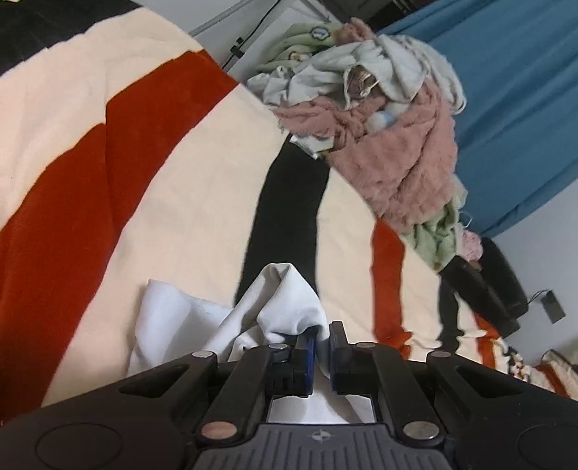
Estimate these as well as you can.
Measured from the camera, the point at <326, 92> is 108.2 cm away.
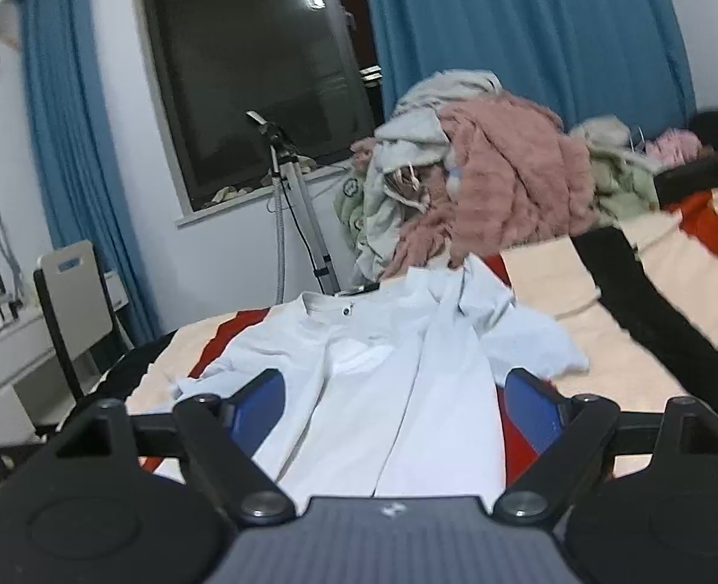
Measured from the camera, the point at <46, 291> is 114.1 cm away.
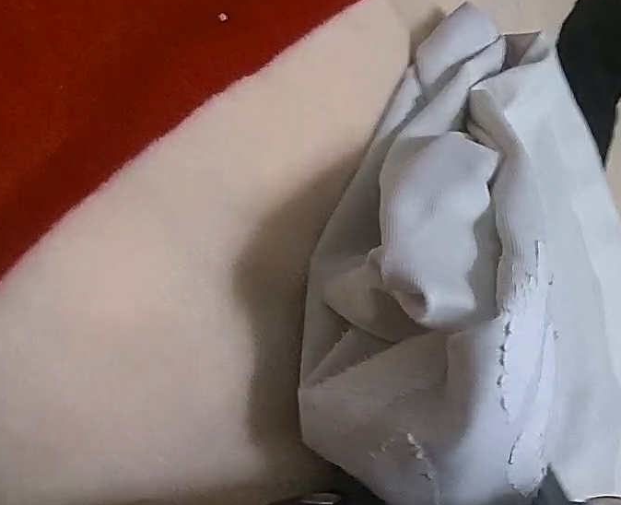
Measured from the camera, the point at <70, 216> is 13.0 cm away.
